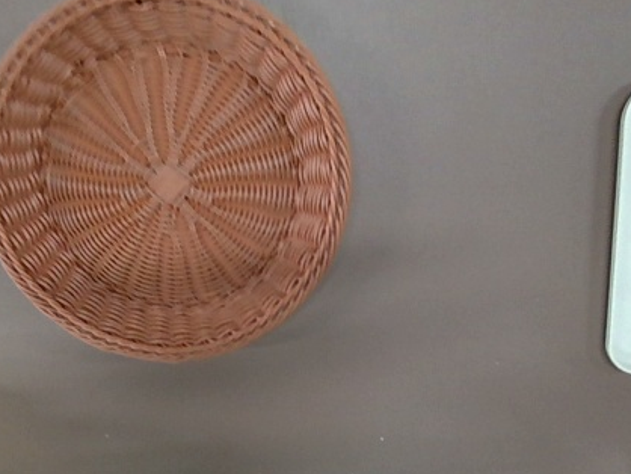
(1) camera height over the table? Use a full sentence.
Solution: The camera is 52 cm above the table.
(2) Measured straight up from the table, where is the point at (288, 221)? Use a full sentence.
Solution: Relative to the table, the height of the point at (288, 221) is 2 cm.
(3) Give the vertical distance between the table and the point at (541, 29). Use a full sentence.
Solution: Relative to the table, the height of the point at (541, 29) is 0 cm.
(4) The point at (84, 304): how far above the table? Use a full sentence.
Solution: Measured up from the table, the point at (84, 304) is at 4 cm.
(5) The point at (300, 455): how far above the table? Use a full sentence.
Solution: The point at (300, 455) is 0 cm above the table.
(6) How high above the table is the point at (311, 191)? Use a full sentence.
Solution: Measured up from the table, the point at (311, 191) is at 3 cm.
